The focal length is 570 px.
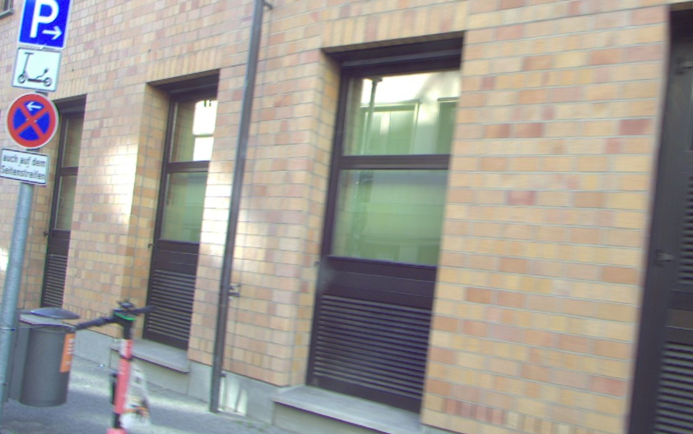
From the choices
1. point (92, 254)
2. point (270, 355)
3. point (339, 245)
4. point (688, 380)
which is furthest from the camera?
point (92, 254)

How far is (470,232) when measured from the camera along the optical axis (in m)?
4.54

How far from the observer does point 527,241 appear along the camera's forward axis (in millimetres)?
4262

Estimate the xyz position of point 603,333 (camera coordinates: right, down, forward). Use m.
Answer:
(1.81, 0.78, 3.87)

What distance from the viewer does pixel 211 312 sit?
20.2ft

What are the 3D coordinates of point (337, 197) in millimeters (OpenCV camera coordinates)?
(-87, -183, 5816)

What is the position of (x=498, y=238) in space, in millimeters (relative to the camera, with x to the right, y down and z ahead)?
(1185, 163, 4403)

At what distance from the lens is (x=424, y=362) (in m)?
4.96

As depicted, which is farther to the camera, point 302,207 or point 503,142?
point 302,207

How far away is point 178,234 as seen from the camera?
7873 millimetres

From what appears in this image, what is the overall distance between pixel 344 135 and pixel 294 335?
198 centimetres

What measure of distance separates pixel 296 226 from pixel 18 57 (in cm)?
252

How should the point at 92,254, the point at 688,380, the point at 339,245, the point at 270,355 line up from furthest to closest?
the point at 92,254, the point at 339,245, the point at 270,355, the point at 688,380

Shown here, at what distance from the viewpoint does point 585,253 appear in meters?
4.03

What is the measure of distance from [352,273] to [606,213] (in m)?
2.44

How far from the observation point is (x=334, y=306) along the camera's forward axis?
564cm

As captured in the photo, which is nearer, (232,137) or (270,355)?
(270,355)

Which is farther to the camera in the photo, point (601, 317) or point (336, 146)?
point (336, 146)

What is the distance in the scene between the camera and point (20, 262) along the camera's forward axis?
30.6 feet

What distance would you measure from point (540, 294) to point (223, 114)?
3.97m

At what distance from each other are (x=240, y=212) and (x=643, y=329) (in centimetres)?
393

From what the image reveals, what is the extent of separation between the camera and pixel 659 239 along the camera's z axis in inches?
160

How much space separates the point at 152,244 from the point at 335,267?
124 inches
